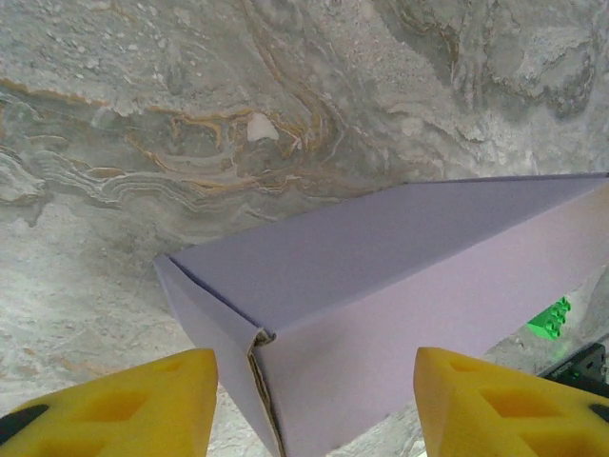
Looking at this photo, what's the depth of the spot at pixel [511, 125] in centimeters? No need to be exact. Leave out the unit.
Answer: 37
Looking at this photo, what's the depth of the spot at pixel [186, 238] in centimeters? No need to be exact. Leave out the unit.
Answer: 22
Looking at this photo, what's the depth of the spot at pixel [290, 427] in centimeters? No need to be exact. Leave out the unit.
Answer: 10
Looking at this photo, what's the depth of the spot at pixel [516, 189] in centimeters? No need to be exact. Leave out the unit.
Answer: 20
